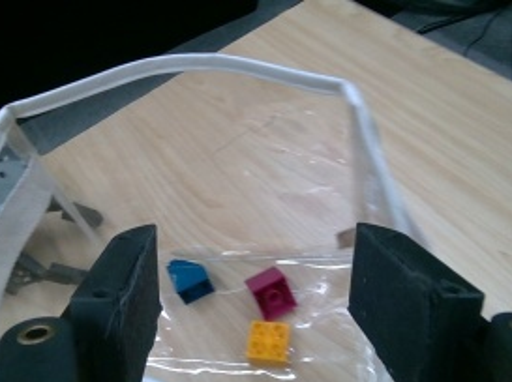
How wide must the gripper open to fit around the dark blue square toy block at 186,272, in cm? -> 2.9 cm
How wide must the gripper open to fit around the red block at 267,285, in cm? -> 2.9 cm
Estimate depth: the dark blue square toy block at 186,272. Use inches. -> 14.1 in
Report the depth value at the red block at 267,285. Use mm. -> 341 mm
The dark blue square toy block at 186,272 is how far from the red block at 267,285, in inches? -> 2.8 in
